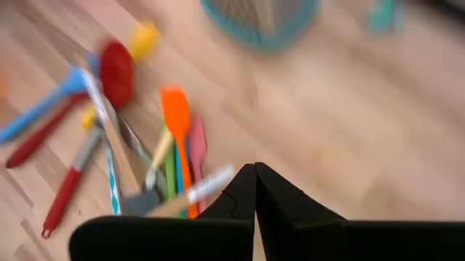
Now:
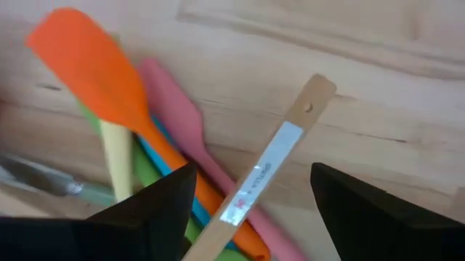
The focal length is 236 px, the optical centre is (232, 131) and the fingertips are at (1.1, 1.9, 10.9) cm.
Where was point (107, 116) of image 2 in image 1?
[170, 129]
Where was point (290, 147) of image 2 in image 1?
[227, 174]
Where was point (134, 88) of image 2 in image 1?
[184, 124]
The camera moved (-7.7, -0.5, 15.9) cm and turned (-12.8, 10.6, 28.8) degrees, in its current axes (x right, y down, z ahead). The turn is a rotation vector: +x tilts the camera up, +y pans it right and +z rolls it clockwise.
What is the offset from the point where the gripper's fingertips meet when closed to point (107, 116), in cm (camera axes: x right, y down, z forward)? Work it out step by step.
Same point in image 1: (170, 129)
Lens distortion: small
Corrected for the turn = (170, 129) rotated by (12.8, -10.6, -28.8) degrees = (115, 120)
Disparity in x = 115 − 107 = 8 px, too small to triangulate
Estimated depth ≈ 13.2 cm
Right of the camera = (x − centre x) × depth ÷ focal length = (107 − 232) × 13.2 ÷ 236 = -7.0 cm
Down from the camera = (y − centre y) × depth ÷ focal length = (116 − 131) × 13.2 ÷ 236 = -0.8 cm
From the fingertips = (right, down, depth) − fingertips = (-7.0, -0.8, 13.2) − (1.1, 1.9, 10.9) = (-8.1, -2.7, 2.3) cm
Between the fingers? no
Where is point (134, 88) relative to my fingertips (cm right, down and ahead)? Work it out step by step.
Same point in image 1: (184, 124)
Lens distortion: small
Corrected for the turn = (184, 124) rotated by (12.8, -10.6, -28.8) degrees = (126, 108)
Disparity in y = 108 − 88 = 20 px
Pixels from centre = 108 − 131 = -23 px
Depth = (focal length × move down − pixels from centre × move ahead) ÷ disparity = (236 × (-0.5) − (-23) × 15.9) ÷ 20 = (-118 − (-365.7)) ÷ 20 = 247.7 ÷ 20 = 12.4 cm
Right of the camera = (x − centre x) × depth ÷ focal length = (134 − 232) × 12.4 ÷ 236 = -5.1 cm
Down from the camera = (y − centre y) × depth ÷ focal length = (88 − 131) × 12.4 ÷ 236 = -2.3 cm
From the fingertips = (right, down, depth) − fingertips = (-5.1, -2.3, 12.4) − (1.1, 1.9, 10.9) = (-6.2, -4.2, 1.5) cm
Between the fingers? no
